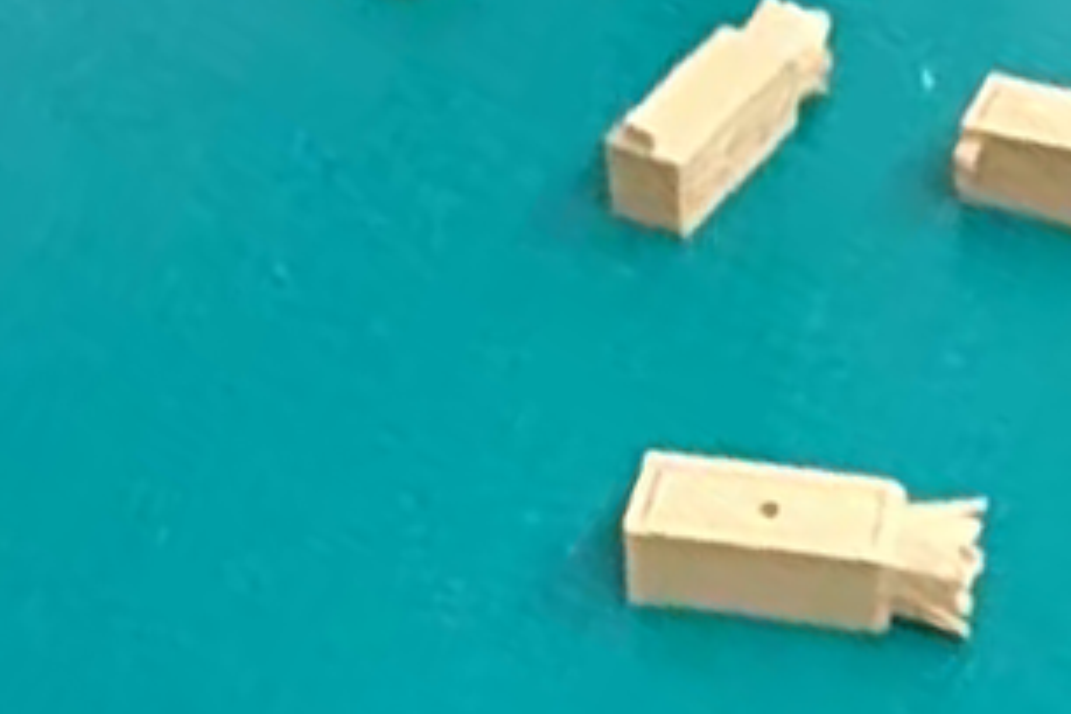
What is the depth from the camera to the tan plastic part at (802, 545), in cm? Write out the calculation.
Edge pixels: (618, 524), (983, 570)
Actual size across the line of sight ~ 6.4 cm
Apparent size = sqrt((983 - 618)**2 + (570 - 524)**2) = 368 px
Focal length ~ 2340 px
Distance = focal length * actual size / apparent size = 2340 * 6.4 / 368 = 40.7 cm
